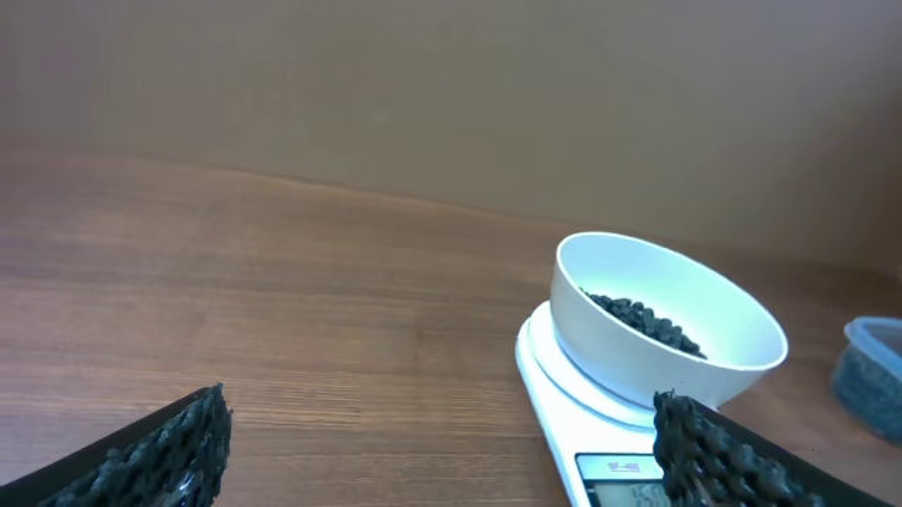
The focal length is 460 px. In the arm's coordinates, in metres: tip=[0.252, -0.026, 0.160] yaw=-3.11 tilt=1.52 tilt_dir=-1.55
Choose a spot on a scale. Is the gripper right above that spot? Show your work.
Scale: pixel (596, 424)
Spot straight below the gripper: below the image
Error right in the image: about 0.137 m
Error up in the image: about 0.149 m
Image right, in the arm's axes = (cos(yaw), sin(yaw)) = (cos(-3.11), sin(-3.11)) = (-1.000, -0.032)
Image up, in the arm's axes = (-sin(yaw), cos(yaw)) = (0.032, -1.000)
Move = error right * image right + error up * image up = 0.137 * (-1.000, -0.032) + 0.149 * (0.032, -1.000) = (-0.132, -0.153) m
Goal = tip + move = (0.252, -0.026) + (-0.132, -0.153) = (0.120, -0.179) m
Distance to move = sqrt((-0.132)^2 + (-0.153)^2) = 0.202 m
Lined up (within 0.02 m)? 0.202 >= 0.02, so no
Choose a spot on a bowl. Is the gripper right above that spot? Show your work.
Bowl: pixel (612, 265)
Spot straight below the gripper: below the image
Error right in the image: about 0.170 m
Error up in the image: about 0.288 m
Image right, in the arm's axes = (cos(yaw), sin(yaw)) = (cos(-3.11), sin(-3.11)) = (-1.000, -0.032)
Image up, in the arm's axes = (-sin(yaw), cos(yaw)) = (0.032, -1.000)
Move = error right * image right + error up * image up = 0.170 * (-1.000, -0.032) + 0.288 * (0.032, -1.000) = (-0.161, -0.293) m
Goal = tip + move = (0.252, -0.026) + (-0.161, -0.293) = (0.091, -0.319) m
Distance to move = sqrt((-0.161)^2 + (-0.293)^2) = 0.334 m
Lined up (within 0.02 m)? 0.334 >= 0.02, so no
